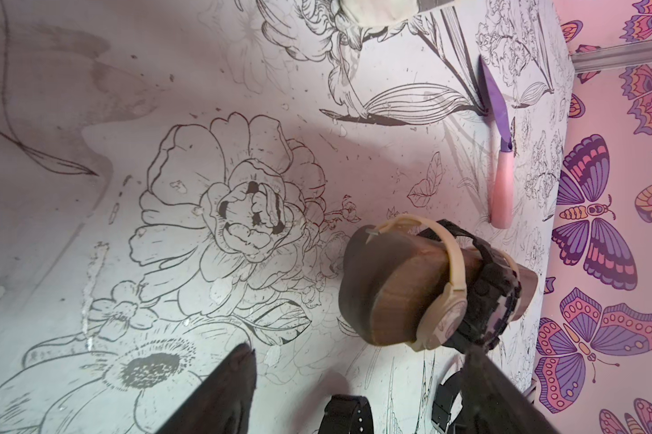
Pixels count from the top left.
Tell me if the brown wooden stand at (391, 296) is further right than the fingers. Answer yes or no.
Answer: yes
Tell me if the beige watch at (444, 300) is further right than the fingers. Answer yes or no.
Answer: yes
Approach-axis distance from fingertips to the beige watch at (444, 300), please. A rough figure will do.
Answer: 5 centimeters
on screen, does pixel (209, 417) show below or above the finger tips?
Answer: below
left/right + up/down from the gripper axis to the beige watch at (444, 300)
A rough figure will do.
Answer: 4 centimeters to the right, then 2 centimeters down
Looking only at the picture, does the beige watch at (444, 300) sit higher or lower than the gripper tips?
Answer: higher
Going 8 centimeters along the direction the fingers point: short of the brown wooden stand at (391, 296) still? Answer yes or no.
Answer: no
